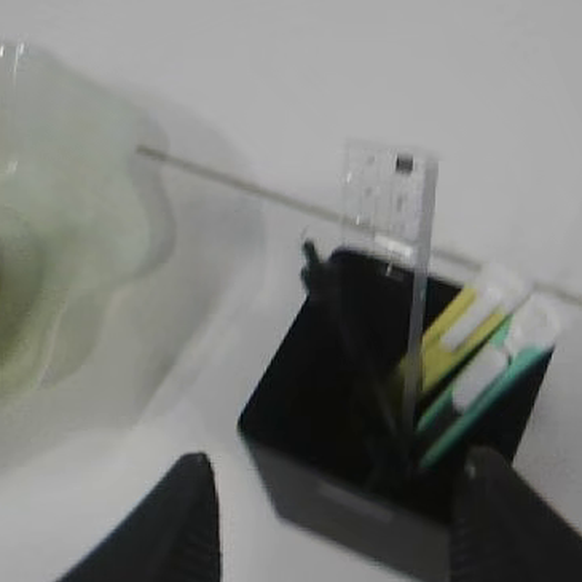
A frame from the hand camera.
<question>Quick one: depth of the pen holder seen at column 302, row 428? (Unit: millimeters)</question>
<answer>About 256 millimetres</answer>
